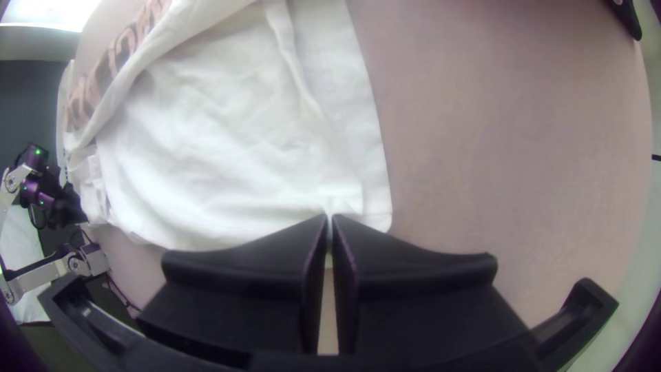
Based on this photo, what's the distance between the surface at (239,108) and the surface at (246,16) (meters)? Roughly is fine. My estimate is 0.08 m.
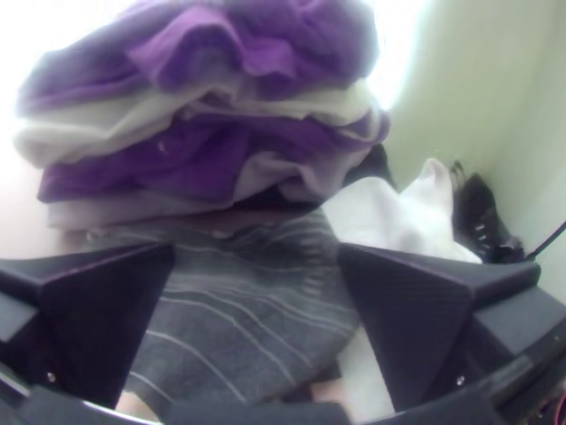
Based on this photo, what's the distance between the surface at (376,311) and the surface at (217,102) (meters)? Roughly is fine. My estimate is 0.14 m.
